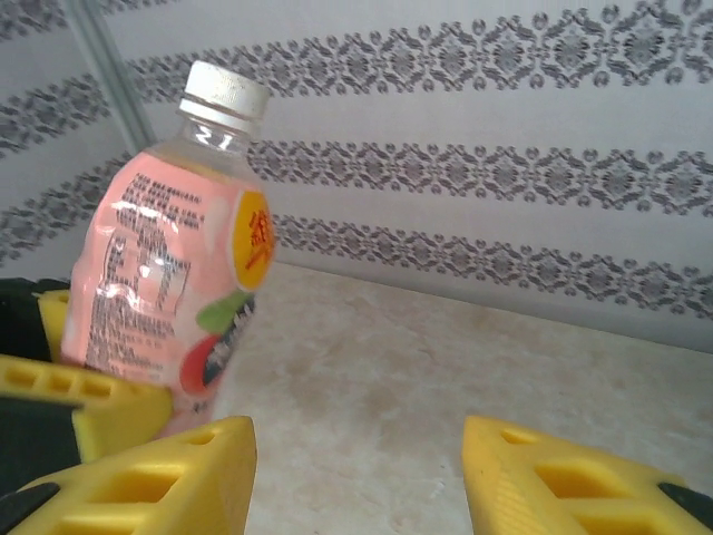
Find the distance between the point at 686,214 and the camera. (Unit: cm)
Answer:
45.7 cm
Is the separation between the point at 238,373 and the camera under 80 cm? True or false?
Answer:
true
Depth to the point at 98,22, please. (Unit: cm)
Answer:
68.5 cm
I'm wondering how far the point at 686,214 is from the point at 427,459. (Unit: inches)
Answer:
14.9 in
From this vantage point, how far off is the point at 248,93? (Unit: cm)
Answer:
15.6 cm
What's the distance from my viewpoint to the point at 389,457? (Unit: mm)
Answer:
479 mm
